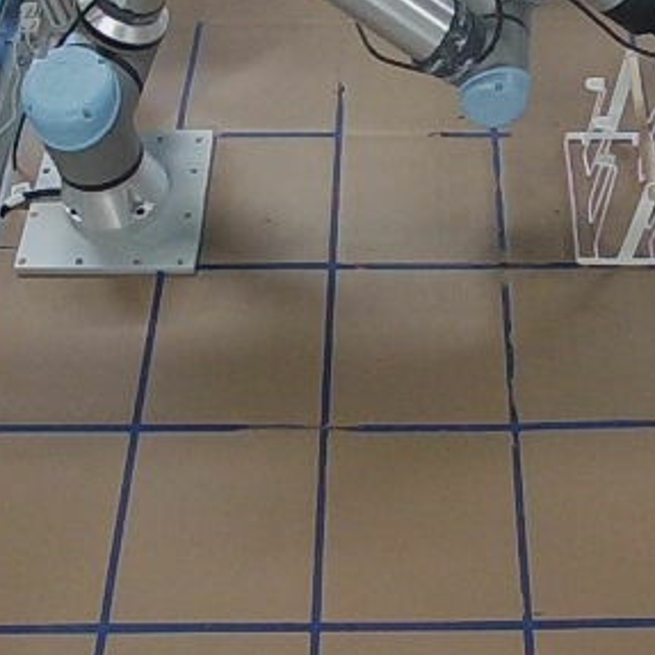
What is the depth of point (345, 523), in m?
1.001
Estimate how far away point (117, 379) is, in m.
1.095
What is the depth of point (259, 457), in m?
1.045
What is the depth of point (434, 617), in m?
0.950
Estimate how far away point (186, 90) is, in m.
1.344
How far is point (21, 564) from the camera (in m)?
0.979
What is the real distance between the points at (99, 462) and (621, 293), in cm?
71.5
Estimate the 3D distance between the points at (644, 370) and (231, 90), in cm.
77.2
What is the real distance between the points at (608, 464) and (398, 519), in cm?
26.5
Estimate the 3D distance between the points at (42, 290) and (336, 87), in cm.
54.3
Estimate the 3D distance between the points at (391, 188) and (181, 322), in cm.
36.1
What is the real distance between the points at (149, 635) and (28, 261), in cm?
54.9
